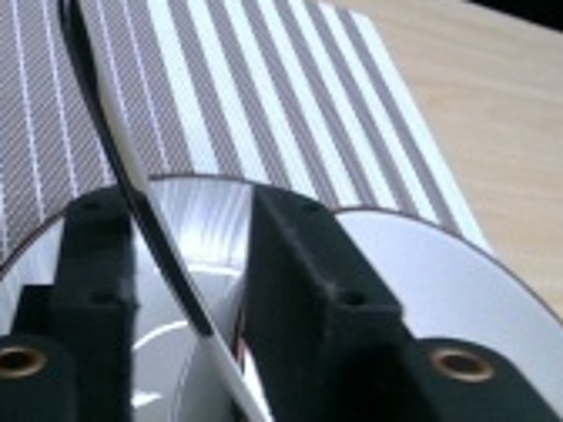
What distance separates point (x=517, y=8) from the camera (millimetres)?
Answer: Estimated at 1794 millimetres.
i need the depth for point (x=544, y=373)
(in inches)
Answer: Looks like 7.8 inches.
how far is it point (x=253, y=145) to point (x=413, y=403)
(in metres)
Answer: Estimated: 0.235 metres.
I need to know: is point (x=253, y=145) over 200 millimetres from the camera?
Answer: Yes.
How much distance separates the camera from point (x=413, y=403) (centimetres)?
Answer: It's 6.9 centimetres away.
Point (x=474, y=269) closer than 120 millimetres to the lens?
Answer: No.
